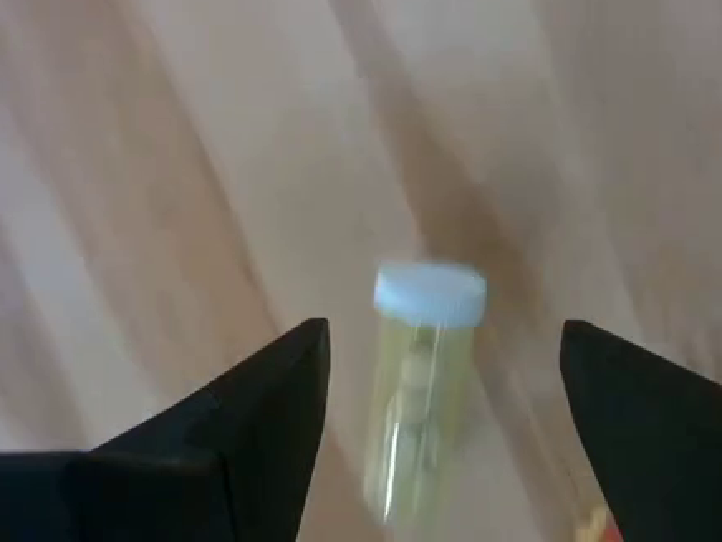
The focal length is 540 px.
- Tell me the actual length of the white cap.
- about 2.8 cm
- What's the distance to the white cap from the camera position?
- about 13.3 cm
